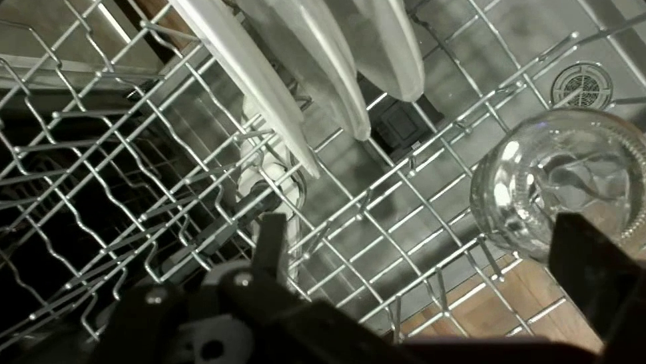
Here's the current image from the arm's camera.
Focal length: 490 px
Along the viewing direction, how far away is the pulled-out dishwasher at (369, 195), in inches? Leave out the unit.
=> 14.8
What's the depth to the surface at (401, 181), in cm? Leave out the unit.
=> 37.7
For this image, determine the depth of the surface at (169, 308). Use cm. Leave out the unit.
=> 10.3
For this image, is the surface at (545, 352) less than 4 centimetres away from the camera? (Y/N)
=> N.
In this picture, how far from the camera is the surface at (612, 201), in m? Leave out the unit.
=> 0.193
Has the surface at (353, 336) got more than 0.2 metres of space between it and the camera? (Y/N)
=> N.
